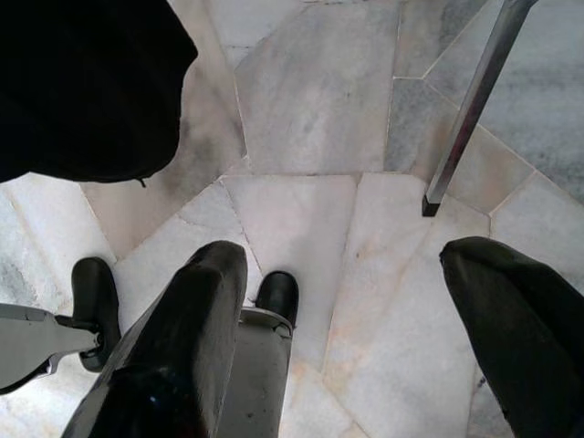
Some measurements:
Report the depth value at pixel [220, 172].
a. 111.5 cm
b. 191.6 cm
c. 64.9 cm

c. 64.9 cm

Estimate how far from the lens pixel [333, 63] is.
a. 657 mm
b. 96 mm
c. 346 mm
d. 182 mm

a. 657 mm

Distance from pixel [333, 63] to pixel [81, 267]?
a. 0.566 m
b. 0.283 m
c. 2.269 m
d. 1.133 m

a. 0.566 m

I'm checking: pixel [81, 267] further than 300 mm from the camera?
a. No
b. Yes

b. Yes

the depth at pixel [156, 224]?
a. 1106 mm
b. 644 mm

b. 644 mm

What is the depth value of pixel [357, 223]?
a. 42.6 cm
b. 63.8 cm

b. 63.8 cm

